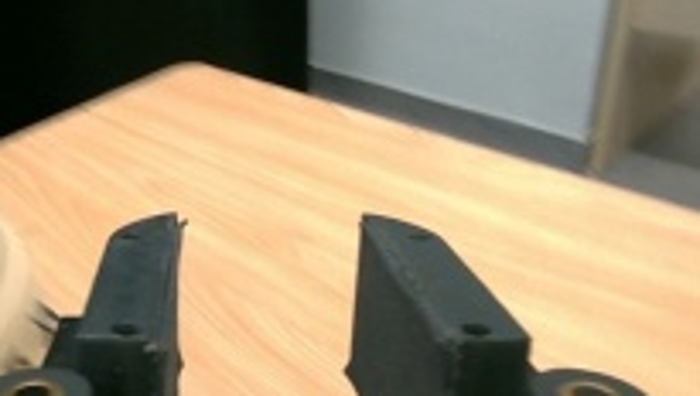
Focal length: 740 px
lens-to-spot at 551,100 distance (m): 1.675
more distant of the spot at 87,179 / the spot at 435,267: spot at 87,179
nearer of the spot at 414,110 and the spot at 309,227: spot at 309,227
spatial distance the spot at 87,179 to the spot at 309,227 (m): 0.189
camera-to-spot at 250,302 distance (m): 0.422
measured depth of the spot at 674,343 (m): 0.393
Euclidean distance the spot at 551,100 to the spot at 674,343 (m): 1.335
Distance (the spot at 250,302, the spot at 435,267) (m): 0.340
